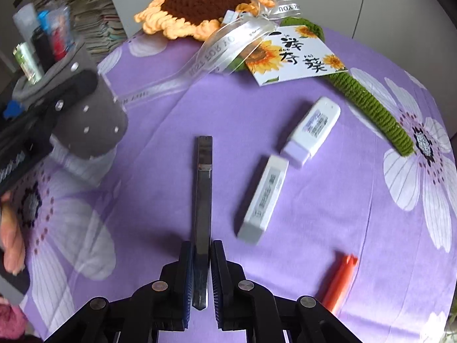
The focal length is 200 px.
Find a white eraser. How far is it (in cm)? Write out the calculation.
Pixel: (261, 207)
Endpoints: (253, 195), (275, 204)
Size in pixels = √((275 − 253)² + (204 − 195)²) = 24 px
Real size ≈ 1.6 cm
Depth = focal length × real size ÷ size in pixels = 200 × 1.6 ÷ 24 = 13.3 cm
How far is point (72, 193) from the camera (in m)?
0.16
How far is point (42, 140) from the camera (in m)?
0.07
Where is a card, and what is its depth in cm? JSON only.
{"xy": [291, 53], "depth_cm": 15.8}
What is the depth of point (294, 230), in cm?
12.9
